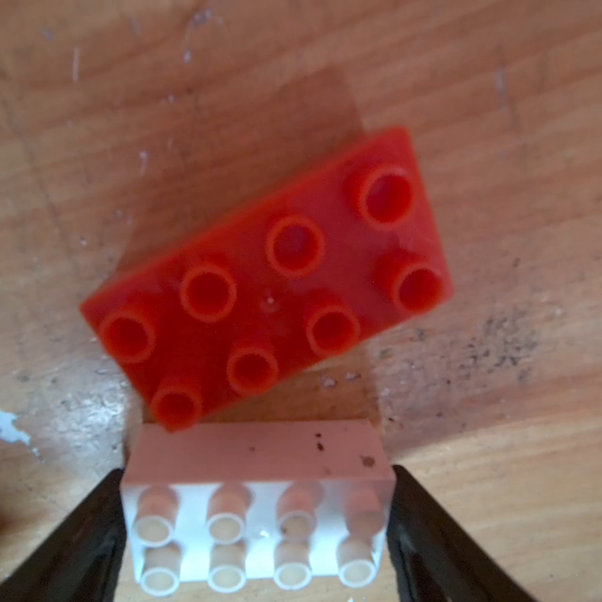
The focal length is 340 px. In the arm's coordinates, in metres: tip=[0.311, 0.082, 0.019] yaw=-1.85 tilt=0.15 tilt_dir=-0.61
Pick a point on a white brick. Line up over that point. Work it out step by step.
White brick: pixel (256, 532)
Spot straight below the gripper: (262, 487)
Offset right in the picture ≈ -0.002 m
Offset up in the picture ≈ -0.001 m
Picture right, in the arm's axes = (cos(yaw), sin(yaw)) = (cos(-1.85), sin(-1.85)) = (-0.276, -0.961)
Picture up, in the arm's axes = (-sin(yaw), cos(yaw)) = (0.961, -0.276)
Move = offset right × picture right + offset up × picture up = -0.002 × (-0.276, -0.961) + (-0.001) × (0.961, -0.276) = (0.000, 0.002) m
Goal = tip + move = (0.311, 0.082) + (0.000, 0.002) = (0.311, 0.084) m
Length of the move = √(0.000² + 0.002²) = 0.002 m
Lined up to begin with (within 0.02 m)? 0.002 < 0.02, so yes
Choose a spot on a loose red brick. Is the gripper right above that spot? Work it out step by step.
Loose red brick: pixel (268, 281)
Spot straight below the gripper: (262, 487)
Offset right in the picture ≈ 0.000 m
Offset up in the picture ≈ 0.061 m
Picture right, in the arm's axes = (cos(yaw), sin(yaw)) = (cos(-1.85), sin(-1.85)) = (-0.276, -0.961)
Picture up, in the arm's axes = (-sin(yaw), cos(yaw)) = (0.961, -0.276)
Move = offset right × picture right + offset up × picture up = 0.000 × (-0.276, -0.961) + 0.061 × (0.961, -0.276) = (0.059, -0.017) m
Goal = tip + move = (0.311, 0.082) + (0.059, -0.017) = (0.370, 0.065) m
Length of the move = √(0.059² + (-0.017)²) = 0.061 m
Lined up (within 0.02 m)? 0.061 ≥ 0.02, so no
